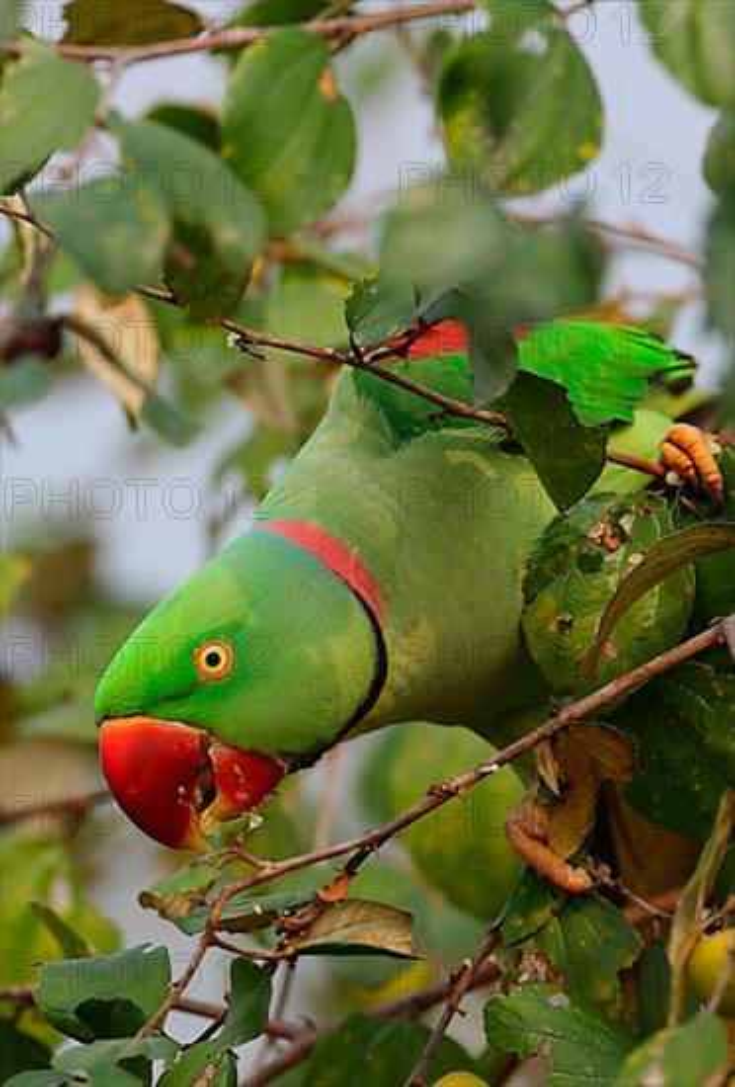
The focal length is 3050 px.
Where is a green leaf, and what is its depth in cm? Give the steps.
Position in the image: (289, 129)
Edges: (277, 32), (301, 226)
Size in the image = sqrt((301 - 277)^2 + (226 - 32)^2) = 195 px
Actual size ≈ 6.1 cm
Depth = focal length * actual size / size in the image = 3050 * 6.1 / 195 = 95.4 cm
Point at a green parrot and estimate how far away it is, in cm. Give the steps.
Position in the image: (362, 584)
Edges: (119, 803), (647, 334)
Size in the image = sqrt((647 - 119)^2 + (803 - 334)^2) = 706 px
Actual size ≈ 20.3 cm
Depth = focal length * actual size / size in the image = 3050 * 20.3 / 706 = 87.7 cm
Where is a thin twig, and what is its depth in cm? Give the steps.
Position in the image: (390, 378)
Edges: (137, 287), (662, 477)
Size in the image = sqrt((662 - 137)^2 + (477 - 287)^2) = 558 px
Actual size ≈ 14.2 cm
Depth = focal length * actual size / size in the image = 3050 * 14.2 / 558 = 77.6 cm
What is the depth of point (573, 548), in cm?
81.5
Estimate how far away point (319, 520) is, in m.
0.882
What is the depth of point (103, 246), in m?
0.666
